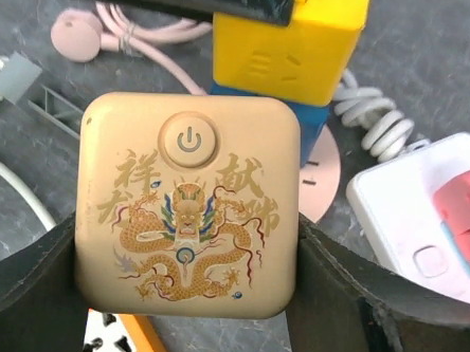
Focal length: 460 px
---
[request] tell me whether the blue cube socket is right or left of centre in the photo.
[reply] Right
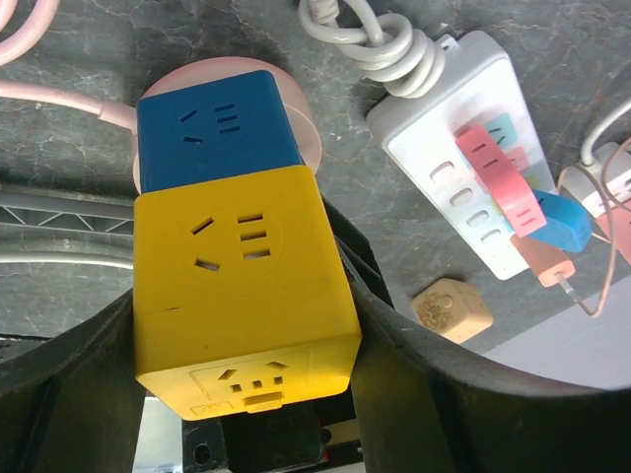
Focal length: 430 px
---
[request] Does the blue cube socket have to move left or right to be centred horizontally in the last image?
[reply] Right
